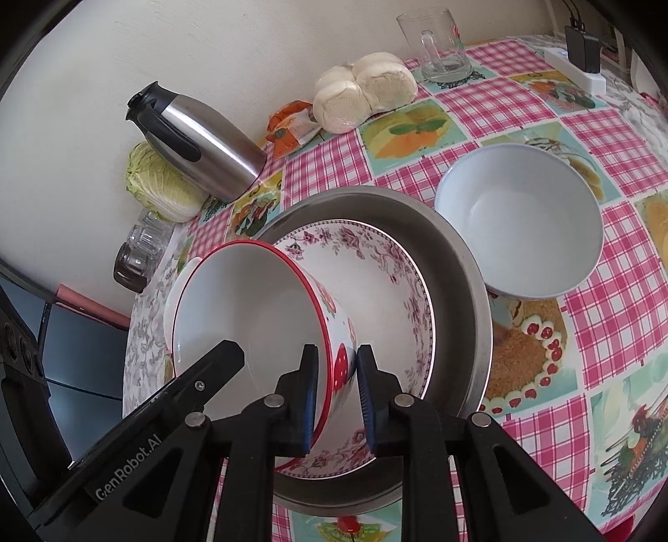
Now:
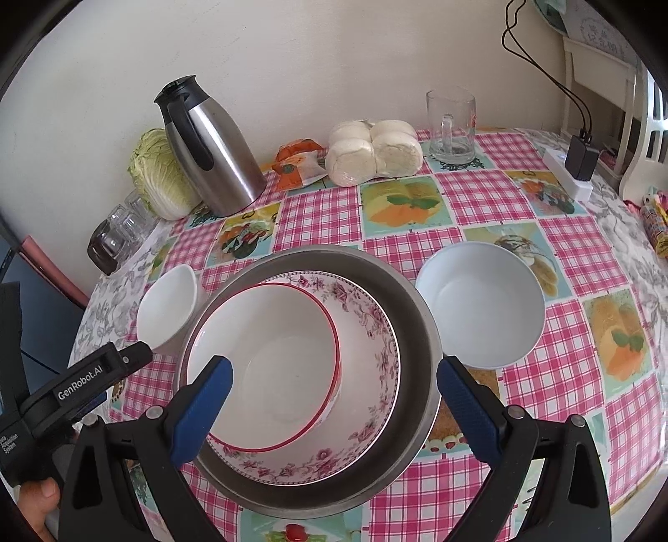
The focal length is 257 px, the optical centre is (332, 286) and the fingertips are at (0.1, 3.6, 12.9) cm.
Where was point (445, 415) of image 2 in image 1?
[503, 367]
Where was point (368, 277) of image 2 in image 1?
[381, 213]
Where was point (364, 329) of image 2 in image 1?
[386, 274]
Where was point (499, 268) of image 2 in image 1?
[533, 171]
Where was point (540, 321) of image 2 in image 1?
[598, 229]
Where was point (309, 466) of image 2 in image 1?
[344, 452]
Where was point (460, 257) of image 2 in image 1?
[484, 166]
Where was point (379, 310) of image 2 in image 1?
[395, 246]
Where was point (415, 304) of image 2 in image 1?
[439, 231]
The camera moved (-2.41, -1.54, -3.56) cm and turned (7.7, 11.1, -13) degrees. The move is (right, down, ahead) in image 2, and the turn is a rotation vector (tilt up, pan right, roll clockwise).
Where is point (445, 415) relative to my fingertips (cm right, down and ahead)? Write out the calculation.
Match in image 1: (503, 367)
Lens distortion: too large to triangulate
Depth ≈ 18.1 cm
Right of the camera ≈ 9.5 cm
Down from the camera ≈ 10.9 cm
From the fingertips = (right, down, depth) - fingertips = (9.5, 10.9, 18.1) - (0.1, 3.6, 12.9) = (9.4, 7.3, 5.2) cm
Between the fingers? no
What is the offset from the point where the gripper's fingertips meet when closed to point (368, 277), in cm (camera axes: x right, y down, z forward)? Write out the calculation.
Match in image 1: (381, 213)
Lens distortion: small
Corrected for the turn = (381, 213) rotated by (-7.7, -11.1, 13) degrees = (341, 257)
Parallax in x = 341 - 368 = -27 px
Pixels from centre = 341 - 332 = 9 px
Depth = (focal length * move right - pixels from centre * move ahead) / parallax = (257 * (-2.41) - 9 * (-3.56)) / (-27) = (-619.37 - (-32.04)) / (-27) = -587.33 / (-27) = 21.8 cm
Right of the camera = (x - centre x) * depth / focal length = (368 - 332) * 21.8 / 257 = 3.1 cm
Down from the camera = (y - centre y) * depth / focal length = (277 - 286) * 21.8 / 257 = -0.8 cm
From the fingertips = (right, down, depth) - fingertips = (3.1, -0.8, 21.8) - (0.1, 3.6, 12.9) = (3.0, -4.4, 8.9) cm
Between the fingers? no
